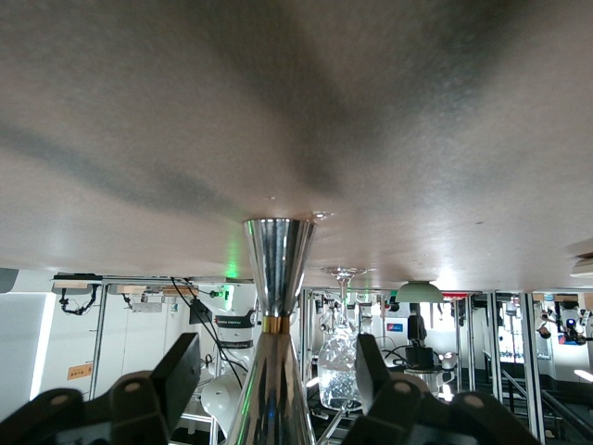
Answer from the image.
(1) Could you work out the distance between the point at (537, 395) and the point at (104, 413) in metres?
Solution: 1.749 metres
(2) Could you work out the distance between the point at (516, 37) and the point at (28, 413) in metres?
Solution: 0.139 metres
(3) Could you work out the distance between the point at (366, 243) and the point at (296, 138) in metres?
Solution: 0.186 metres
